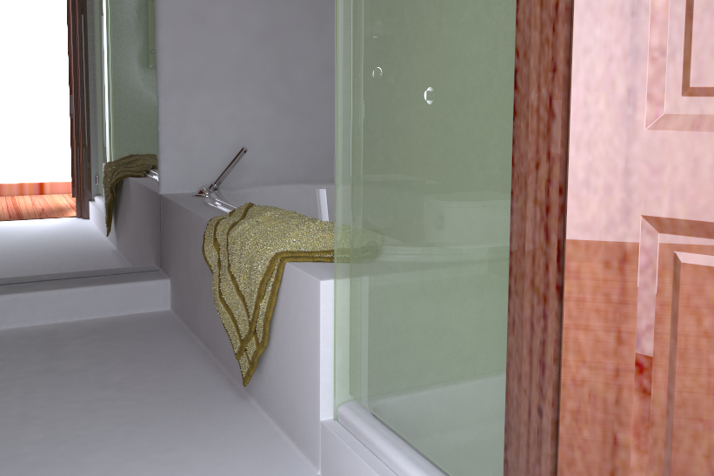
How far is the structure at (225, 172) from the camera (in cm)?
320.4
